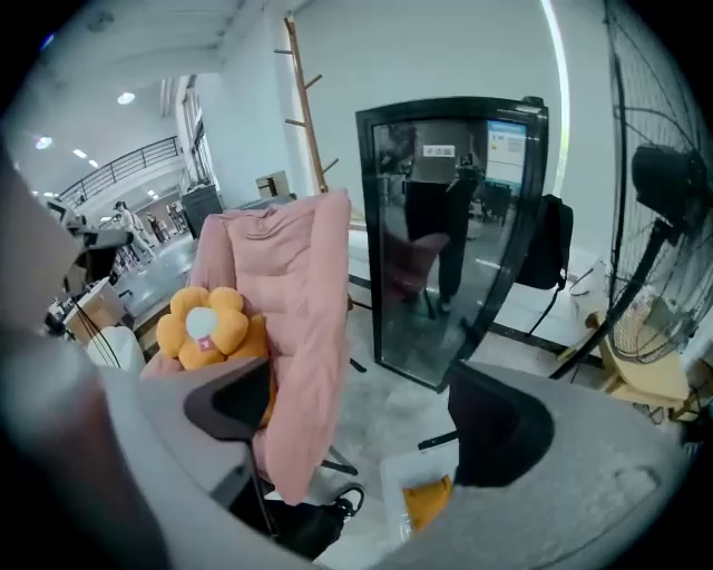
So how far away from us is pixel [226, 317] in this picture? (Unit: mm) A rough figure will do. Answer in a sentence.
Relative to the camera, pixel [226, 317] sits at a depth of 463 millimetres.
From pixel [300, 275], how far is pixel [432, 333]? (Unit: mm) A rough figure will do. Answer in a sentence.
From pixel [300, 275] to pixel [432, 333] it is 482 millimetres.
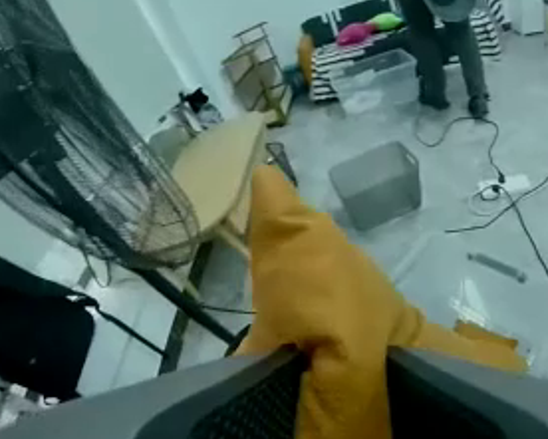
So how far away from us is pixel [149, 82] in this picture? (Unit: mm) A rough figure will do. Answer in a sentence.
Relative to the camera, pixel [149, 82] sits at a depth of 1730 millimetres.
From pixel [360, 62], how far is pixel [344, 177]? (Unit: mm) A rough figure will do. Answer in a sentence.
From pixel [360, 62] to pixel [344, 177] it is 1344 millimetres.
